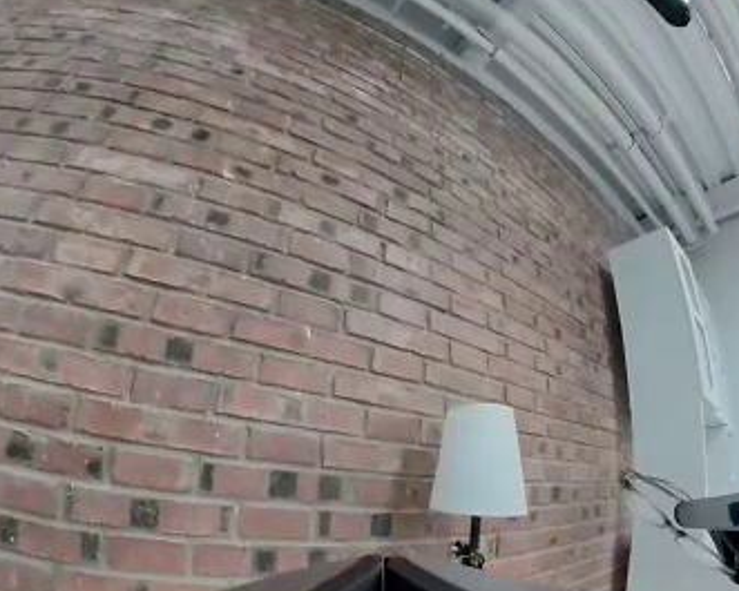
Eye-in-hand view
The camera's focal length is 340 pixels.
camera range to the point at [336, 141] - 0.774 metres
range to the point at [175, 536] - 0.334 metres
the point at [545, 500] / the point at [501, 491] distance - 0.431 metres
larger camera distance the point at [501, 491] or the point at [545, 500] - the point at [545, 500]
